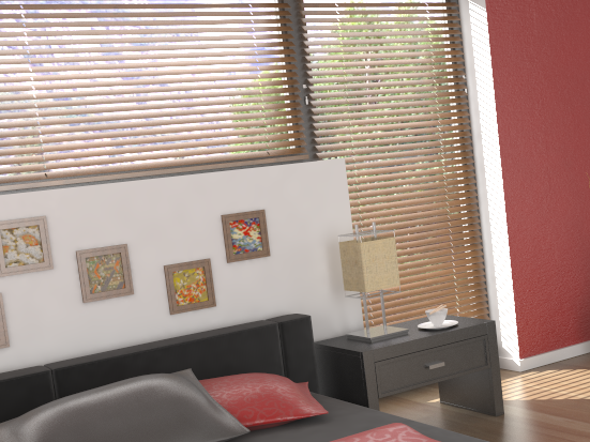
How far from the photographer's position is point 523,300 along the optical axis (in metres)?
4.89

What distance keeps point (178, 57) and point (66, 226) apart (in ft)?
3.15

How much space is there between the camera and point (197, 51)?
14.0ft

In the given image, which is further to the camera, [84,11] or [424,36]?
[424,36]

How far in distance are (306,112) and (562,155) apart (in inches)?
58.4

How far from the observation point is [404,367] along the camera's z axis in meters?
3.86

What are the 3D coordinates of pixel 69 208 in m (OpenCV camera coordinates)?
(-0.85, -0.05, 3.65)

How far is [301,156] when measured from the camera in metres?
4.44

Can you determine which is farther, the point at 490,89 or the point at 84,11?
the point at 490,89

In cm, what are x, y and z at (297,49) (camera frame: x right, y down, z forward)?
(1, -80, 449)

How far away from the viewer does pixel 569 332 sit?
5.05 meters

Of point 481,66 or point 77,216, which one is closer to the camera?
point 77,216

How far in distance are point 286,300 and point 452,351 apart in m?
0.74

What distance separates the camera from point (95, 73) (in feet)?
13.2

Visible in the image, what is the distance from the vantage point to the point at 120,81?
406 cm

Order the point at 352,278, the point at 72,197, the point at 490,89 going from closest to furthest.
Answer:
the point at 72,197
the point at 352,278
the point at 490,89

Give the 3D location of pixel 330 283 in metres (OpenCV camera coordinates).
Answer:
(0.16, 0.28, 4.20)

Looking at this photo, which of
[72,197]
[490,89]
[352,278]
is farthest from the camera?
[490,89]

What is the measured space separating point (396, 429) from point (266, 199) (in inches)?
58.0

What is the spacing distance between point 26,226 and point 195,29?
3.98ft

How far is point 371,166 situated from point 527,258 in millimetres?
999

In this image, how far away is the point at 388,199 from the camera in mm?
4691

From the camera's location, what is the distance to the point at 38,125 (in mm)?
3863
